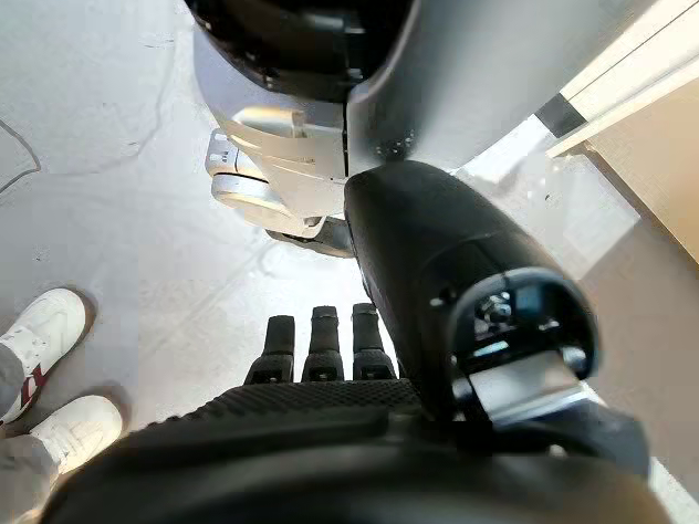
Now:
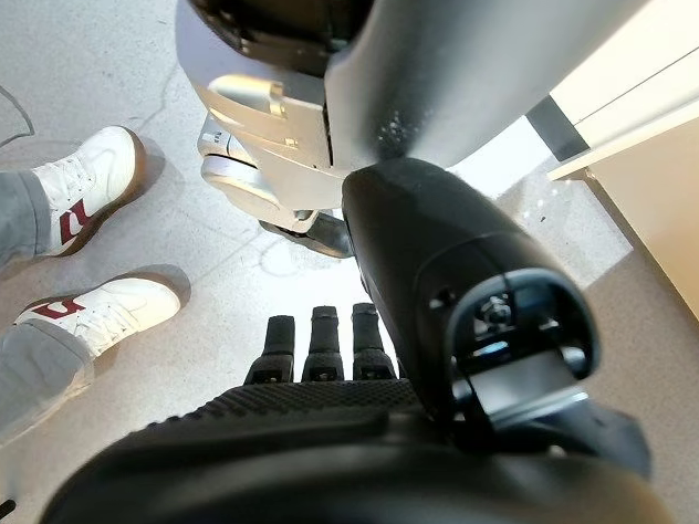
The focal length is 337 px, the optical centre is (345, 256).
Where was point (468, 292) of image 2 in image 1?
on the gripper
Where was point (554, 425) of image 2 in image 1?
on the gripper
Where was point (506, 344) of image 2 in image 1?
on the gripper
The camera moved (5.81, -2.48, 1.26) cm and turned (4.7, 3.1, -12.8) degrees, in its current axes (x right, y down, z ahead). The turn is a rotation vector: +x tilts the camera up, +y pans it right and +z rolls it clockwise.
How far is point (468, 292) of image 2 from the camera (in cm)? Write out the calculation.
Match in image 1: it moves with the camera, so can't triangulate
Depth by eye ≈ 4.7 cm
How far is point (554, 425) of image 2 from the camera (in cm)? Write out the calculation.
Match in image 1: it moves with the camera, so can't triangulate
Depth by eye ≈ 4.9 cm
